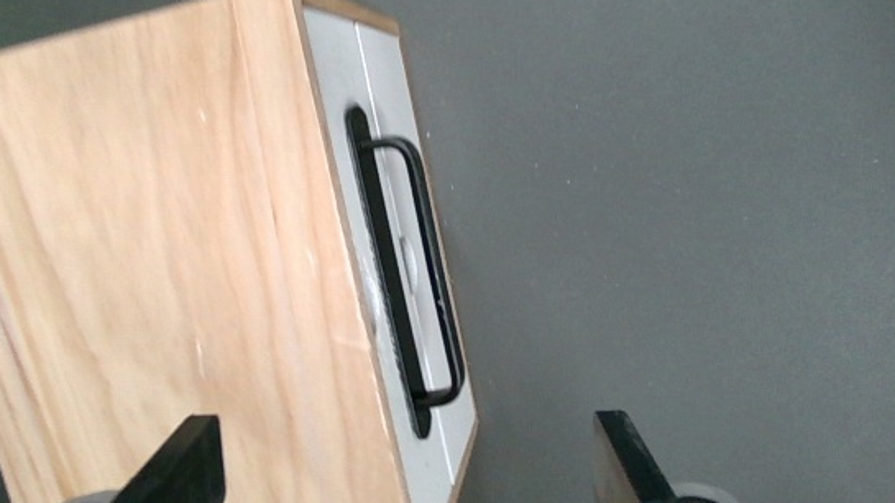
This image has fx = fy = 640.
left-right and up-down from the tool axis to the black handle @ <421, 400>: Left by 0.8 centimeters, down by 7.0 centimeters.
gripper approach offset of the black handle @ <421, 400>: 21.8 centimeters.
